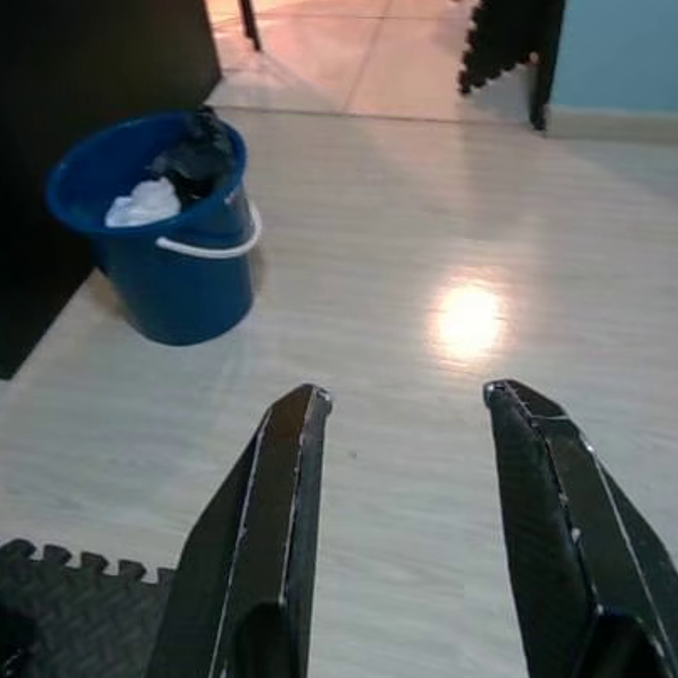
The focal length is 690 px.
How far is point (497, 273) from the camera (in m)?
1.183
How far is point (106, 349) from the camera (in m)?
1.114
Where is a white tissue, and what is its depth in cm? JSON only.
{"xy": [152, 201], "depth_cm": 107.9}
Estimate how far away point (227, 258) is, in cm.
100.1
